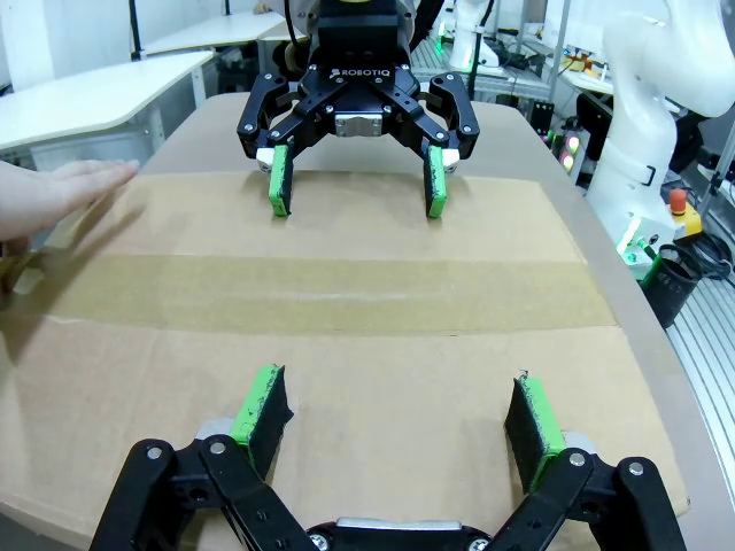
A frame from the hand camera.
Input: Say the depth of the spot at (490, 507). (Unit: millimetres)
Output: Around 121 millimetres.
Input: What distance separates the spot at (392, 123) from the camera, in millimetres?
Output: Around 262 millimetres.
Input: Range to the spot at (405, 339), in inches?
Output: Around 7 inches.
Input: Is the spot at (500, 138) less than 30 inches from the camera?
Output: Yes.
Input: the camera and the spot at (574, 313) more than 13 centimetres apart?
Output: Yes.
